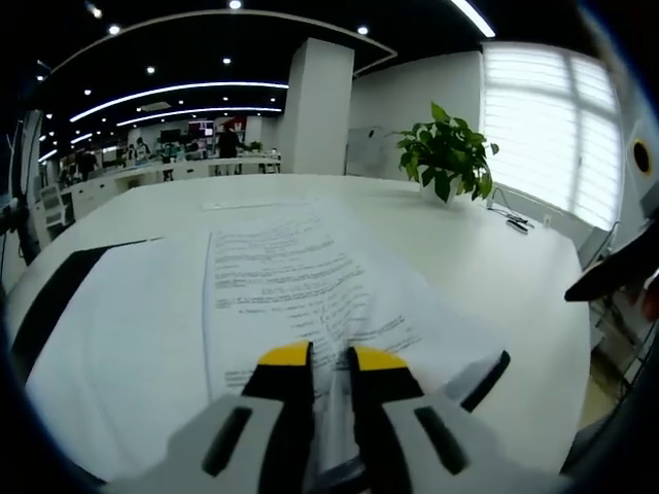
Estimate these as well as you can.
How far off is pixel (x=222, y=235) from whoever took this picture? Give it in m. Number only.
0.25
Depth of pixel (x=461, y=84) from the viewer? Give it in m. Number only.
1.67
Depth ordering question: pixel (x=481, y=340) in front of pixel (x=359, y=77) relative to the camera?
yes
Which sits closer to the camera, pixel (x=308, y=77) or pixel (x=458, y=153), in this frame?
pixel (x=458, y=153)
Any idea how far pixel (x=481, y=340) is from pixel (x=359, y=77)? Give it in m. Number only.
4.57
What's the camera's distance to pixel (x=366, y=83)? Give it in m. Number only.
3.12
